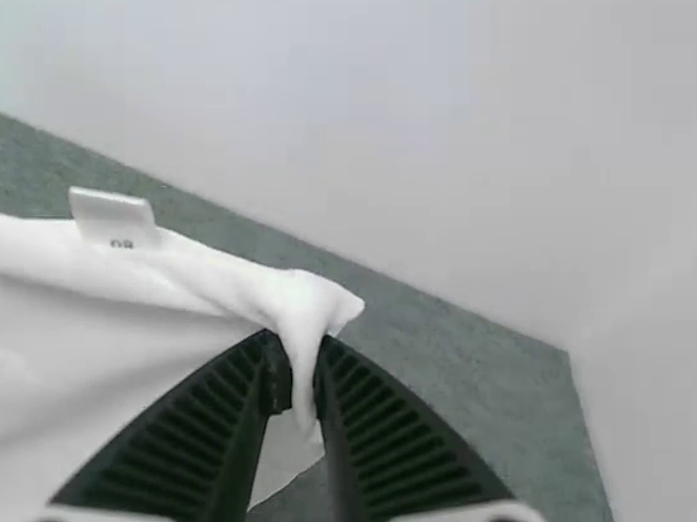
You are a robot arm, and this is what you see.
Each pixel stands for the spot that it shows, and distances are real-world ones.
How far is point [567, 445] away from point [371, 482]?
0.591m
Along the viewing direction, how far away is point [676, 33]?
0.440m
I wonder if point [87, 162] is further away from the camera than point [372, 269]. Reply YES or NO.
NO
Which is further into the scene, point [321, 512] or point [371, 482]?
point [321, 512]
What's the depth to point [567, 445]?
0.610m
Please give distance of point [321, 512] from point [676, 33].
0.456m
